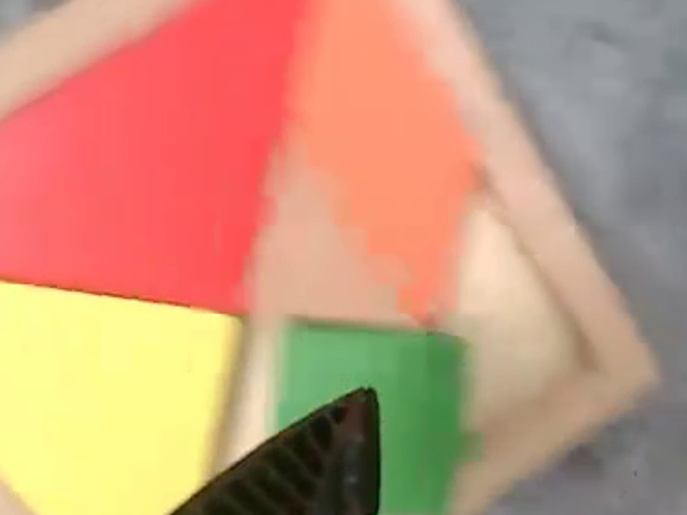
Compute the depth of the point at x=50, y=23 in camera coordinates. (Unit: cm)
Close to 14.3cm.
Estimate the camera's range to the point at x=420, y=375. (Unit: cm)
Depth: 15.8cm.
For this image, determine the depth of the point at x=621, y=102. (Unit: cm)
The point at x=621, y=102 sits about 16.5cm away.
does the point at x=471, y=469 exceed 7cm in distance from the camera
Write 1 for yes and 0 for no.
1
